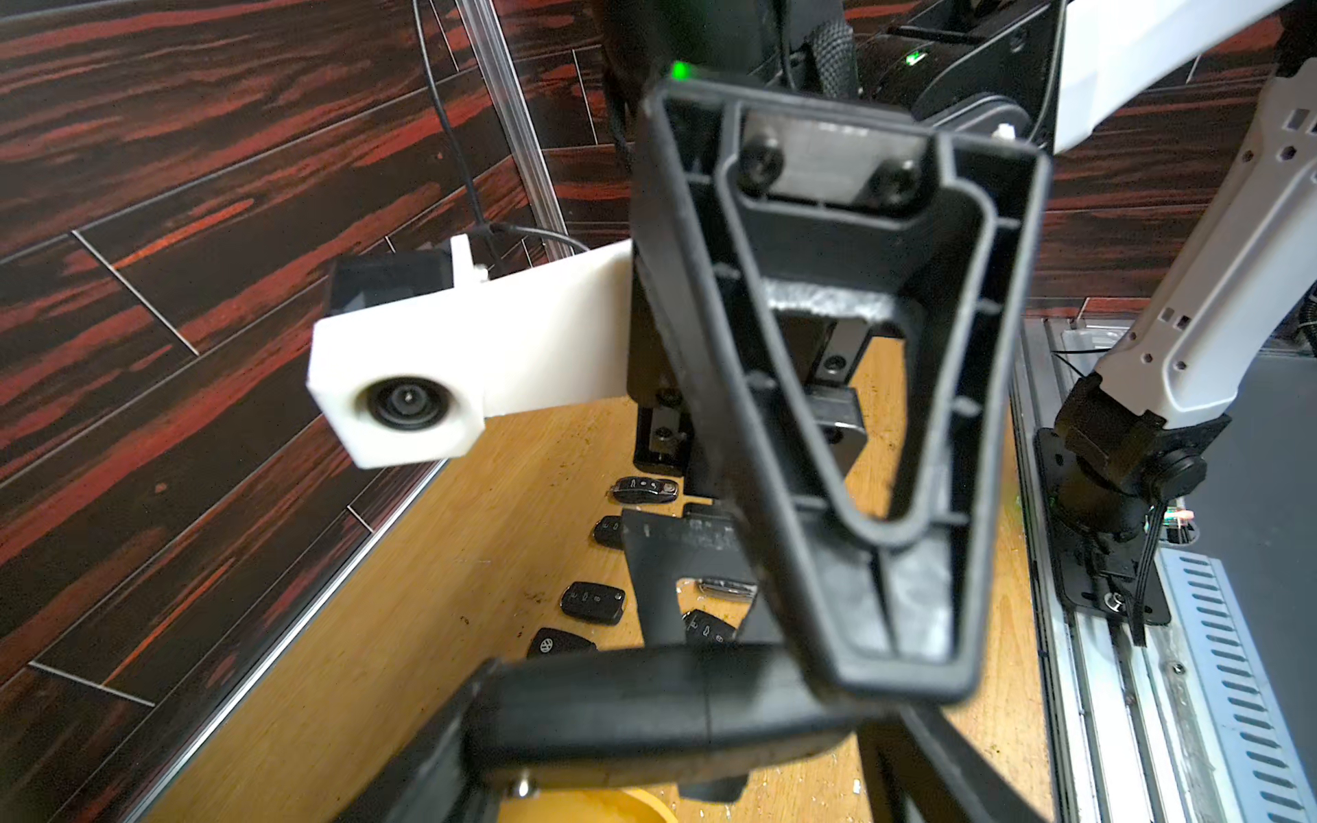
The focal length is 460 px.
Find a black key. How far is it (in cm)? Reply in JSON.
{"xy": [592, 601], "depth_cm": 46.0}
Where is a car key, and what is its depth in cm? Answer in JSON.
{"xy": [633, 490], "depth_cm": 54.2}
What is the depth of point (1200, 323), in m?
0.288
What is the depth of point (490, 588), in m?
0.508
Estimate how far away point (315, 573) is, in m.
0.556
